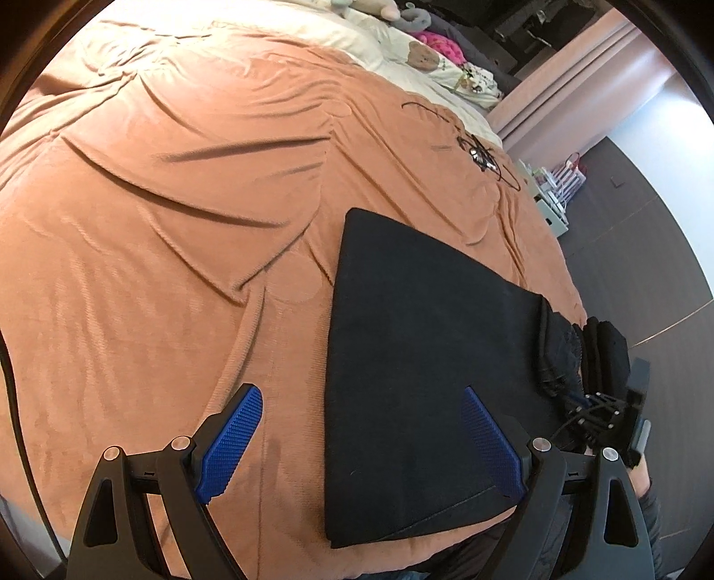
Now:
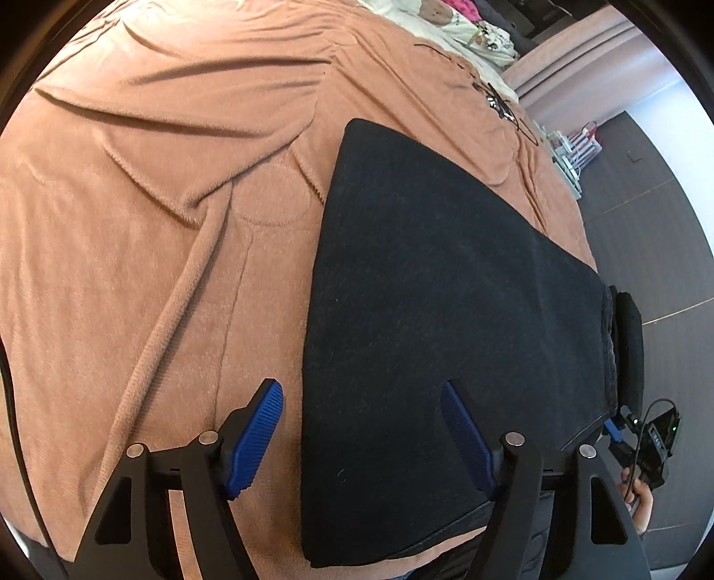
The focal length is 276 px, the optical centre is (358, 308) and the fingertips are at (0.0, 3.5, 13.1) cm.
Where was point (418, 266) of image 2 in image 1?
[404, 328]
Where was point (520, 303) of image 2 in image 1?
[489, 349]
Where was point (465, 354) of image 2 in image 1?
[442, 392]
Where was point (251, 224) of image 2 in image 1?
[281, 303]
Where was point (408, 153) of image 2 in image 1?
[395, 236]
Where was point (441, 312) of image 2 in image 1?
[421, 362]
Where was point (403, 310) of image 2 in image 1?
[394, 362]
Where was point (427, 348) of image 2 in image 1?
[413, 388]
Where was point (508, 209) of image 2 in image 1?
[482, 269]
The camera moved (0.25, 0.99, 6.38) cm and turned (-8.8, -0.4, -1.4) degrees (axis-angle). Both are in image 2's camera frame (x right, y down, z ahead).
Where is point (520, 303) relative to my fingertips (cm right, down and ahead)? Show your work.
Match in image 1: (489, 349)
Lens distortion: too large to triangulate
Estimated depth ≈ 20.8 cm
Right of the camera ≈ 14.0 cm
Down from the camera ≈ -0.4 cm
Offset = (right, down, depth) - fingertips = (14.0, -0.4, 20.8) - (0.0, 3.5, 13.1) = (14.0, -3.9, 7.7) cm
Would closing now pinch that exact spot? no
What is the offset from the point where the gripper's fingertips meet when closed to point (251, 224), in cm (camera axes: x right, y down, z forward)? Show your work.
Match in image 1: (281, 303)
Lens distortion: too large to triangulate
Estimated depth ≈ 13.9 cm
Right of the camera ≈ -5.9 cm
Down from the camera ≈ -4.6 cm
Offset = (right, down, depth) - fingertips = (-5.9, -4.6, 13.9) - (0.0, 3.5, 13.1) = (-5.9, -8.1, 0.8) cm
Would closing now pinch that exact spot? no
